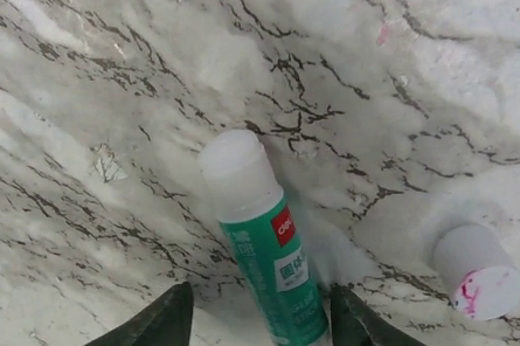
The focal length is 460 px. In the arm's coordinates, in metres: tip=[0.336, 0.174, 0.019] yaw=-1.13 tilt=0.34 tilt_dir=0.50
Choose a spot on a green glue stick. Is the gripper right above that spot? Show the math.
Green glue stick: at (247, 195)
Going straight down, the gripper lands at: (260, 294)
Offset right in the image ~ -0.001 m
Offset up in the image ~ 0.042 m
Image right, in the arm's axes = (cos(yaw), sin(yaw)) = (cos(-1.13), sin(-1.13)) = (0.427, -0.904)
Image up, in the arm's axes = (-sin(yaw), cos(yaw)) = (0.904, 0.427)
Move = offset right * image right + offset up * image up = -0.001 * (0.427, -0.904) + 0.042 * (0.904, 0.427) = (0.038, 0.019) m
New position = tip + move = (0.336, 0.174) + (0.038, 0.019) = (0.374, 0.193) m
Length of the move = sqrt(0.038**2 + 0.019**2) = 0.042 m
Lined up (within 0.02 m)? 0.042 >= 0.02, so no
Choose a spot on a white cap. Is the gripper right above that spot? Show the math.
White cap: at (483, 283)
Going straight down, the gripper lands at: (260, 294)
Offset right in the image ~ 0.062 m
Offset up in the image ~ 0.017 m
Image right, in the arm's axes = (cos(yaw), sin(yaw)) = (cos(-1.13), sin(-1.13)) = (0.427, -0.904)
Image up, in the arm's axes = (-sin(yaw), cos(yaw)) = (0.904, 0.427)
Move = offset right * image right + offset up * image up = 0.062 * (0.427, -0.904) + 0.017 * (0.904, 0.427) = (0.042, -0.049) m
New position = tip + move = (0.336, 0.174) + (0.042, -0.049) = (0.378, 0.125) m
Length of the move = sqrt(0.042**2 + (-0.049)**2) = 0.065 m
Lined up (within 0.02 m)? 0.065 >= 0.02, so no
